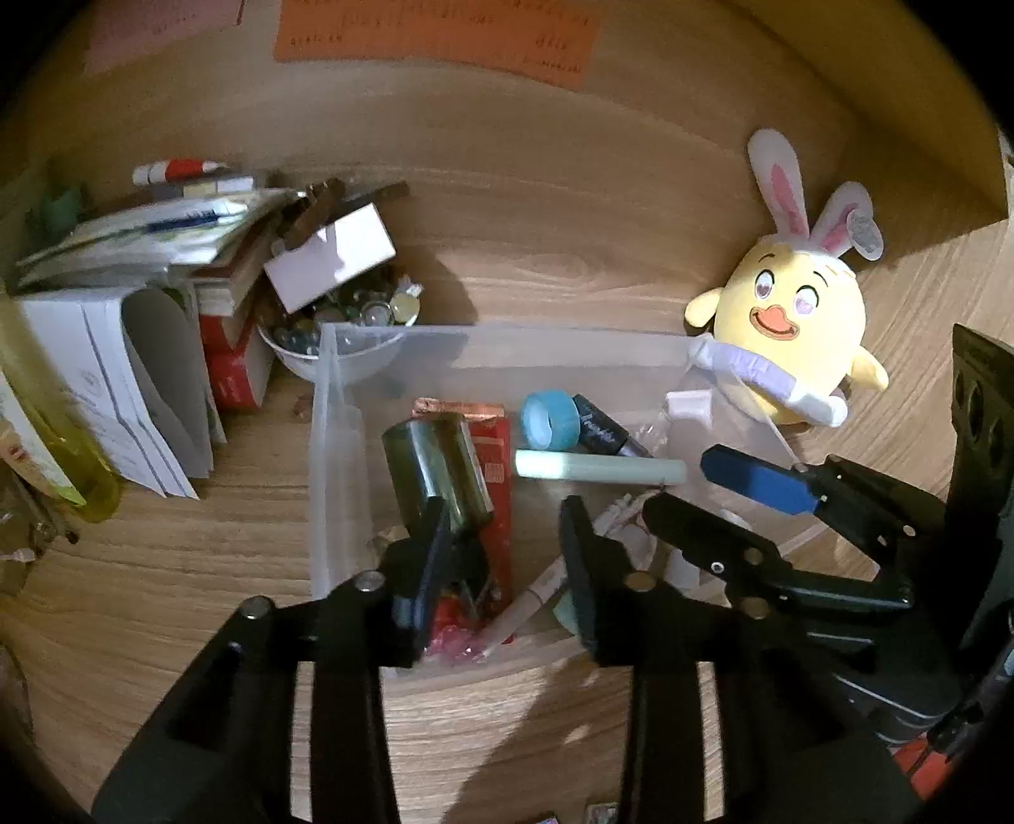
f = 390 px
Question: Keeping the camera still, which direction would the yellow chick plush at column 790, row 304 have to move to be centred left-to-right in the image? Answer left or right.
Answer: left

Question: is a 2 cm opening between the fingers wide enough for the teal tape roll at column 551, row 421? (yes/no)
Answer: No

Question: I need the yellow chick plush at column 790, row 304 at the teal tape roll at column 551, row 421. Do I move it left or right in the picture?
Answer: left

